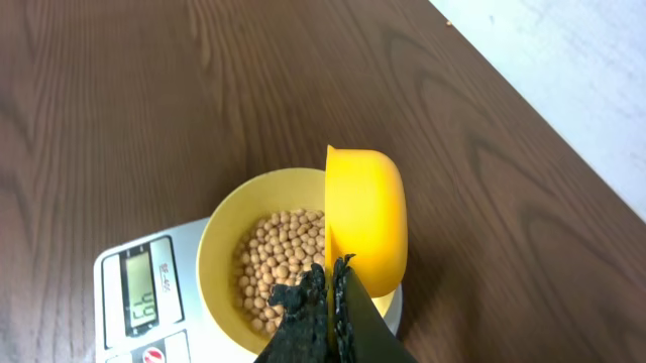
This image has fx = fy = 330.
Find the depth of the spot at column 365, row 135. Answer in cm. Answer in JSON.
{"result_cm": 35.3}
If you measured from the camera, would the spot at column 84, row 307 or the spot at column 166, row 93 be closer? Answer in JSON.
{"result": "spot at column 84, row 307"}
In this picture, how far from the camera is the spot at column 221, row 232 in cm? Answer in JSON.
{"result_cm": 21.2}
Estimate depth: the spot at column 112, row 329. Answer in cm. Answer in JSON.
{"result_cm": 22.8}
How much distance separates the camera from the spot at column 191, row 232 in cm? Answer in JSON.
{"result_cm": 26.1}
